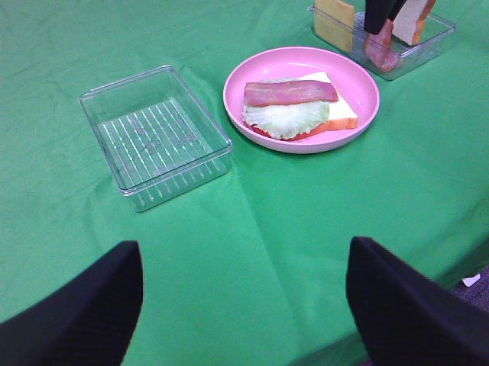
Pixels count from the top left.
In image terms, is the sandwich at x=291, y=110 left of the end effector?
no
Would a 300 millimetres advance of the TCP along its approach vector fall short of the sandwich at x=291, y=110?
yes
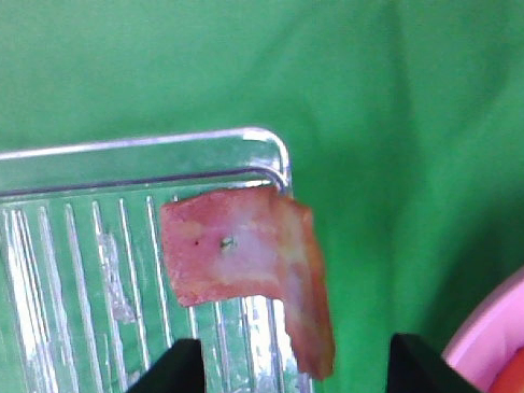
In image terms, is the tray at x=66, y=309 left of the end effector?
yes
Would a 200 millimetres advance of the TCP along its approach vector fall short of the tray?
no
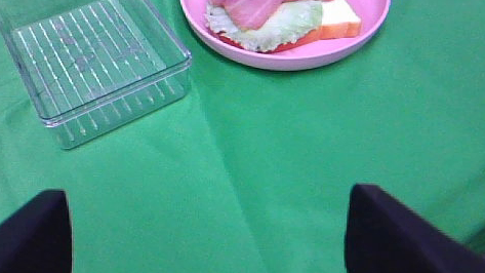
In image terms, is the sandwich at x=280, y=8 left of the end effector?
no
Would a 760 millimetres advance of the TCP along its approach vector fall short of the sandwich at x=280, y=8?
no
